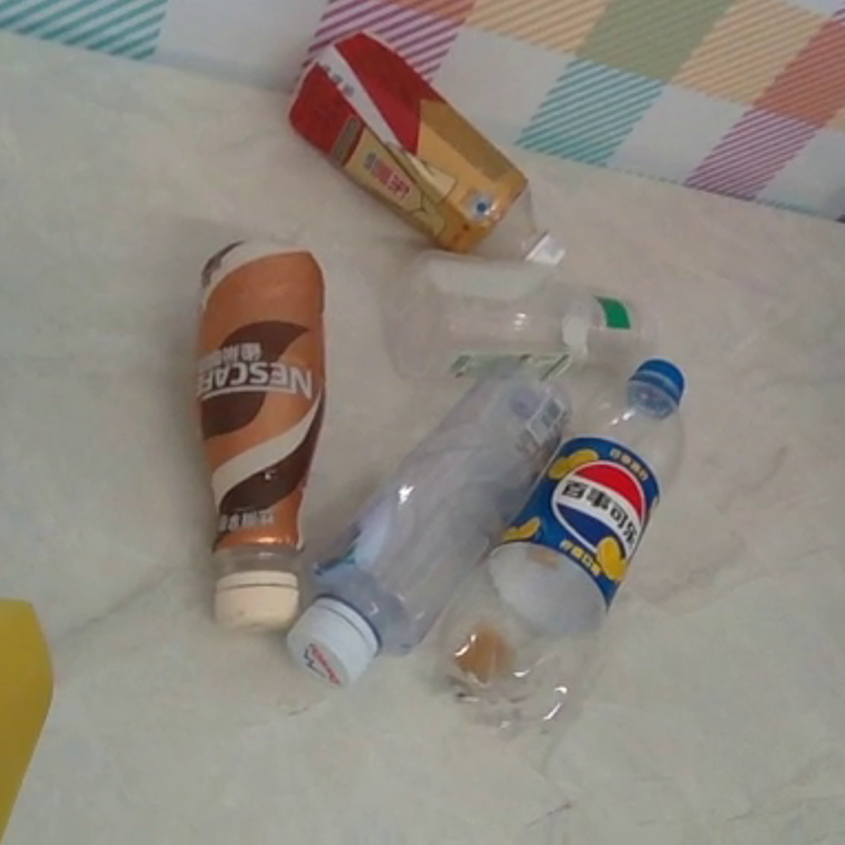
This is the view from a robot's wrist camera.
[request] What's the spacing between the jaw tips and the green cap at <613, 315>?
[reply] ~42.0 centimetres
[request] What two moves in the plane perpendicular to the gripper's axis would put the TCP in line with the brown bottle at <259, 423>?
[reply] left: 8.7 centimetres and down: 12.2 centimetres
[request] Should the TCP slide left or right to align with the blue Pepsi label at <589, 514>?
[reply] right
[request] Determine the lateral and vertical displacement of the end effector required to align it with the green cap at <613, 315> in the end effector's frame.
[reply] right: 8.1 centimetres and down: 14.8 centimetres
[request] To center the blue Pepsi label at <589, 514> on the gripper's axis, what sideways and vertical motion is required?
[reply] right: 5.2 centimetres and down: 18.1 centimetres
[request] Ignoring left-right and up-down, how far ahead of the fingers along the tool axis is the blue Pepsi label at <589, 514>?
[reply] ~24.7 centimetres
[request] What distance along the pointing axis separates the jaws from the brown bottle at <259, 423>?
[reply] ~23.1 centimetres
